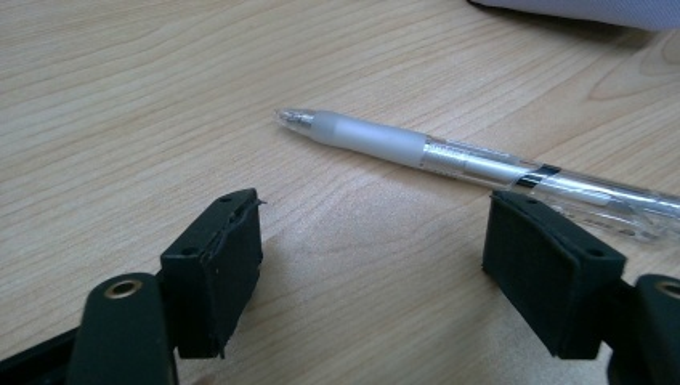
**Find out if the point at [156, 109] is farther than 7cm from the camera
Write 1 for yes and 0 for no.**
1

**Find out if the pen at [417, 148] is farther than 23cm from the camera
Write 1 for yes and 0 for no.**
0

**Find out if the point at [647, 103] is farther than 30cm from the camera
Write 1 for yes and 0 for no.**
0

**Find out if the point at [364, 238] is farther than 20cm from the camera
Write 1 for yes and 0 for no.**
0

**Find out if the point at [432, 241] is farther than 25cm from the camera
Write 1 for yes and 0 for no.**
0

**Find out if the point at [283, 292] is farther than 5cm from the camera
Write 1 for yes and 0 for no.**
1

